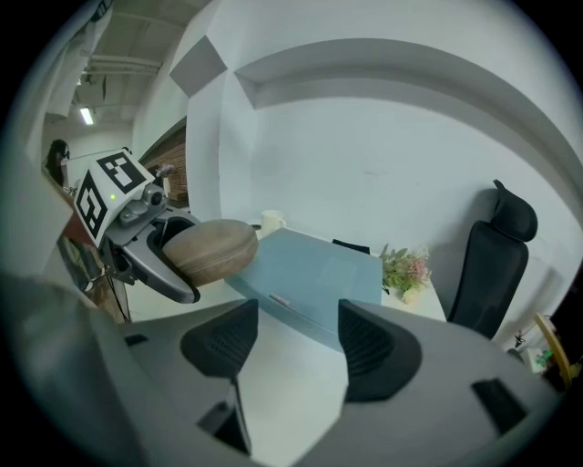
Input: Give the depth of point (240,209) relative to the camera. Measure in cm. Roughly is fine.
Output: Approximately 71 cm.
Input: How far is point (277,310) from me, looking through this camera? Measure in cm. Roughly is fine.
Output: Approximately 22 cm.
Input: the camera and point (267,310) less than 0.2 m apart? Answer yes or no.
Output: No.
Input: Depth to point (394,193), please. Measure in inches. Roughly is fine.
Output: Approximately 17 in.
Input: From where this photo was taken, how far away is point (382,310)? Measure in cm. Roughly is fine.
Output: Approximately 7 cm.
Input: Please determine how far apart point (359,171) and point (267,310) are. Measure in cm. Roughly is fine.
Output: Approximately 54 cm.
